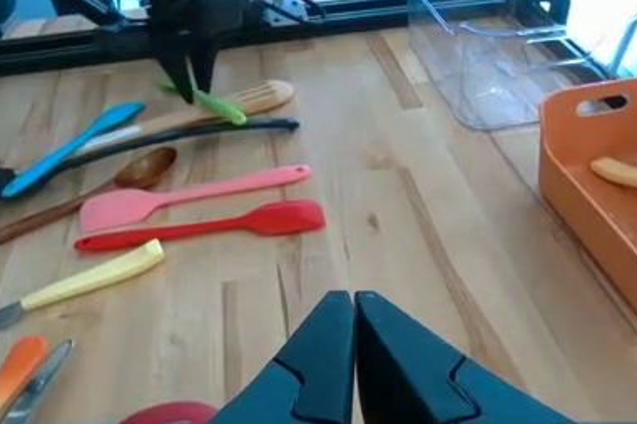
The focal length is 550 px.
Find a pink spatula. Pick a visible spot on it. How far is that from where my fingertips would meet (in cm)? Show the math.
Where the fingertips would meet: pixel (363, 320), depth ≈ 10.9 cm
Pink spatula: pixel (117, 207), depth ≈ 48.0 cm
Ahead = object depth − fingertip depth = 48.0 − 10.9 = 37.1 cm
Right of the fingertips ≈ -18.0 cm
Down from the fingertips ≈ -3.6 cm
Straight-line distance = √(ahead² + right² + down²) = √(37.1² + (-18.0)² + (-3.6)²) = 41.4 cm
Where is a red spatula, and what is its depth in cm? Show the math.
Pixel: (285, 216)
Edges: (76, 247), (322, 212)
Span in the image = √((322 − 76)² + (247 − 212)²) = 248 px
Physical span ≈ 20.7 cm
Depth = focal length × physical span / span in the image = 550 × 20.7 / 248 = 45.9 cm
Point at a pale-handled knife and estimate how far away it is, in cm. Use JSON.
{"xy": [142, 257], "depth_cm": 42.6}
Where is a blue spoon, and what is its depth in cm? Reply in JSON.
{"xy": [121, 112], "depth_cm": 59.7}
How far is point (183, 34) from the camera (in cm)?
53.8
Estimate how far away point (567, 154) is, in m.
0.468
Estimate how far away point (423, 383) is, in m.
0.069
